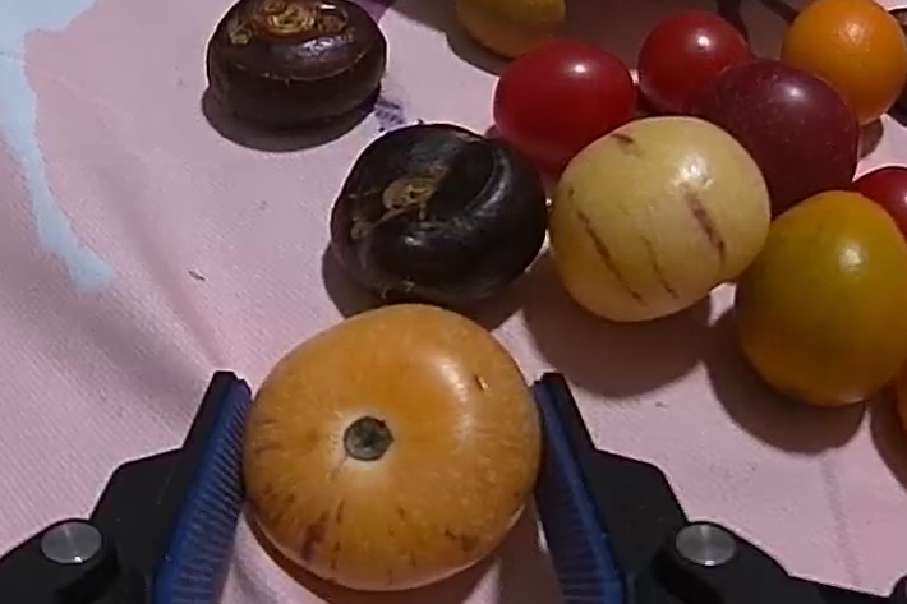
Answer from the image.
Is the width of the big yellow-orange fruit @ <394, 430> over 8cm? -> No.
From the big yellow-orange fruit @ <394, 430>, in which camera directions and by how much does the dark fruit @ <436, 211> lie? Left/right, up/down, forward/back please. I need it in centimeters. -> 0.8 right / 3.0 up / 3.3 forward
